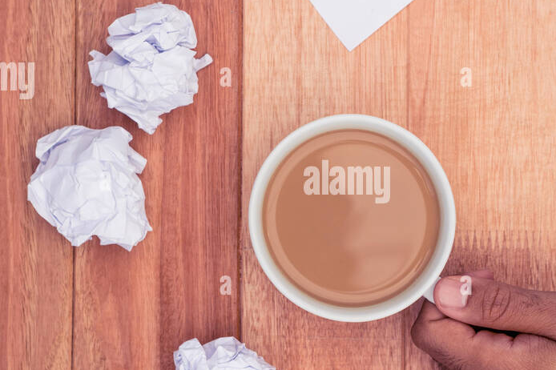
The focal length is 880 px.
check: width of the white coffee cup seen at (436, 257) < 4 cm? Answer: no
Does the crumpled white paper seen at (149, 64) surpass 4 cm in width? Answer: yes
